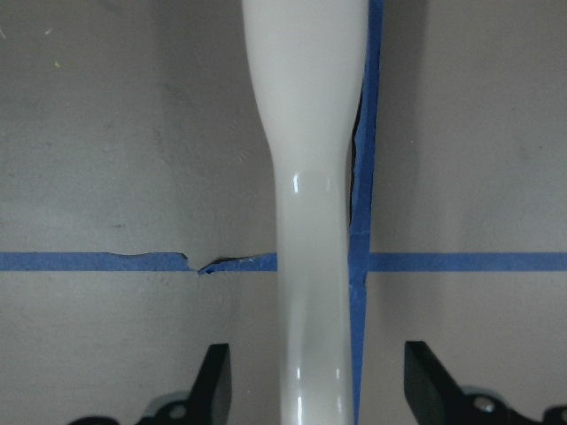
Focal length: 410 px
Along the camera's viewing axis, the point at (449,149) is 18 cm out.
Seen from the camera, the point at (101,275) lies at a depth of 20 cm.
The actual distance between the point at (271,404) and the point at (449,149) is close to 16 cm.
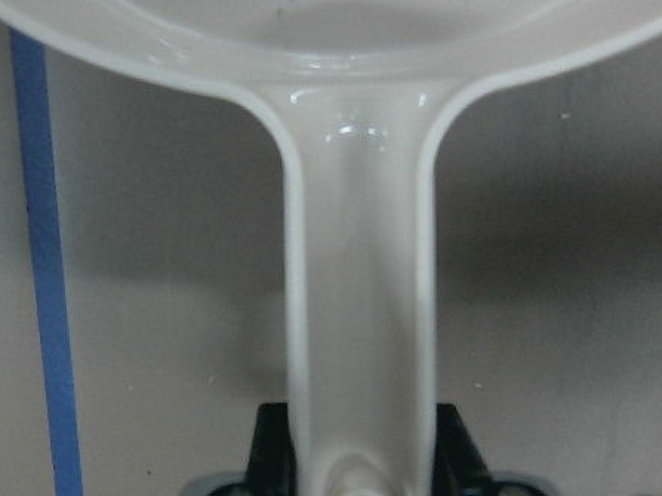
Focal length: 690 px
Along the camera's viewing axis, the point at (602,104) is 21 cm out.
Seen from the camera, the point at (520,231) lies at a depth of 22 cm.
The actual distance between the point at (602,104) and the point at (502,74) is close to 7 cm.
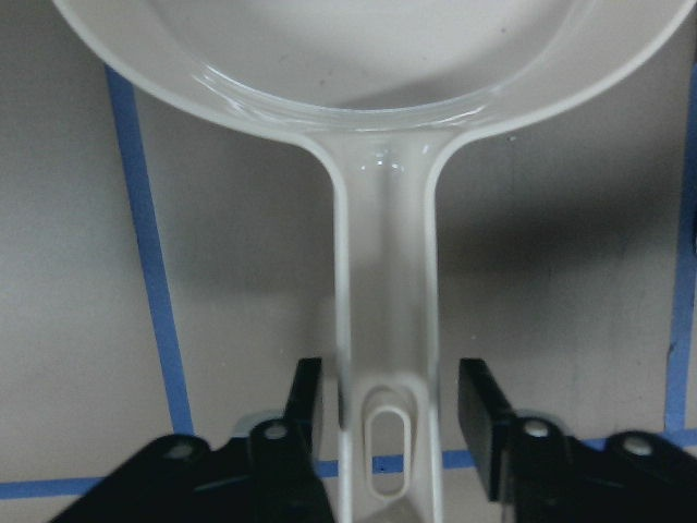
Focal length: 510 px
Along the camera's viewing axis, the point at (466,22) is 20 cm out.
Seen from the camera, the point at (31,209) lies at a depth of 22 cm.
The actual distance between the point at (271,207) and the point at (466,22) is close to 11 cm.
